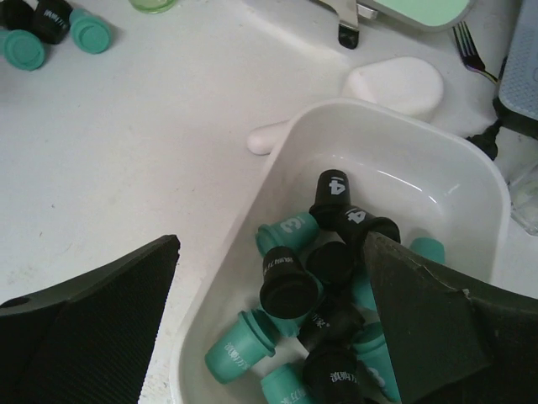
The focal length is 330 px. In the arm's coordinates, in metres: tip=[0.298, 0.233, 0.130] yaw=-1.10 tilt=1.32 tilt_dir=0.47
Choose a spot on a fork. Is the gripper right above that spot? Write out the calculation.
Fork: pixel (467, 50)
Going straight down, the gripper lands at: (262, 276)
Offset right in the image ~ 0.218 m
Offset up in the image ~ 0.252 m
Image right, in the arm's axes = (cos(yaw), sin(yaw)) = (cos(-1.10), sin(-1.10)) = (0.454, -0.891)
Image up, in the arm's axes = (-sin(yaw), cos(yaw)) = (0.891, 0.454)
Move = offset right * image right + offset up * image up = 0.218 * (0.454, -0.891) + 0.252 * (0.891, 0.454) = (0.324, -0.080) m
Goal = tip + move = (0.298, 0.233) + (0.324, -0.080) = (0.622, 0.153) m
Distance to move = sqrt(0.324**2 + (-0.080)**2) = 0.334 m
Lined up (within 0.02 m)? 0.334 >= 0.02, so no
